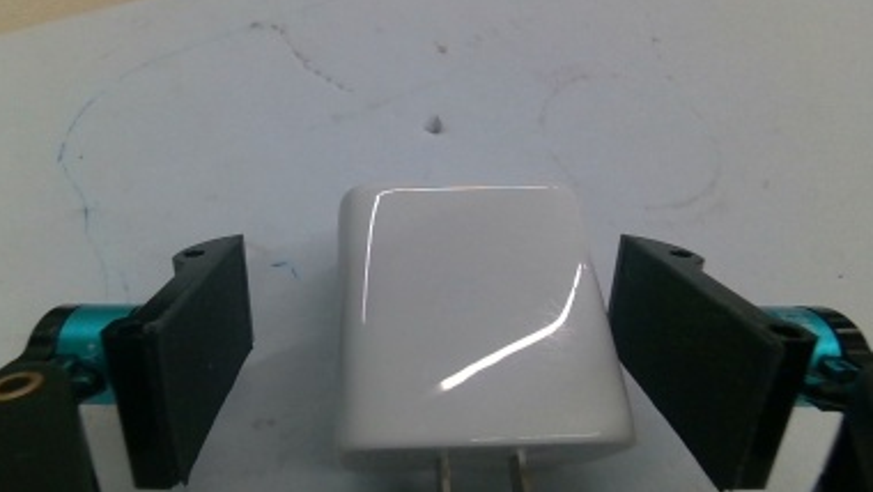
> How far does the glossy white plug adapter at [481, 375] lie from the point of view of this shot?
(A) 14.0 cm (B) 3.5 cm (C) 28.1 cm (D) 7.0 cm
D
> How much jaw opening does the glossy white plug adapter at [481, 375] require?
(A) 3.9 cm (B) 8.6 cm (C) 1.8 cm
A
